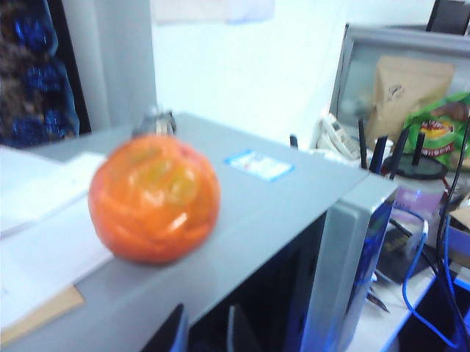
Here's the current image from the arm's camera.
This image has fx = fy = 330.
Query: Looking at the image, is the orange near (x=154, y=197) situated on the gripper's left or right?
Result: left
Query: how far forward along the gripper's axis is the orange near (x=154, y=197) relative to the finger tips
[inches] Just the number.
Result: 3.2
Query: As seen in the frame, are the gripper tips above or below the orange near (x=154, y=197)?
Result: below
